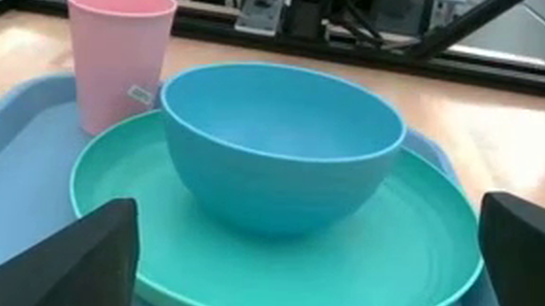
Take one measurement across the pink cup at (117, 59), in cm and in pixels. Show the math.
Actual size ≈ 6.8 cm
Opposite edges: (74, 59), (163, 59)
Size in pixels = 163 - 74 = 89 px
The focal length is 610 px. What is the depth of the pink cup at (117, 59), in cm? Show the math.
Depth = focal length · actual size / size in pixels = 610 · 6.8 / 89 = 46.6 cm
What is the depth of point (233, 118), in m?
0.447
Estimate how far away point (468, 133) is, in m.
0.631
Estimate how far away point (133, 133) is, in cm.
46.1
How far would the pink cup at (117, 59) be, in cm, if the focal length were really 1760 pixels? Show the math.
Depth = focal length · actual size / size in pixels = 1760 · 6.8 / 89 = 134.5 cm
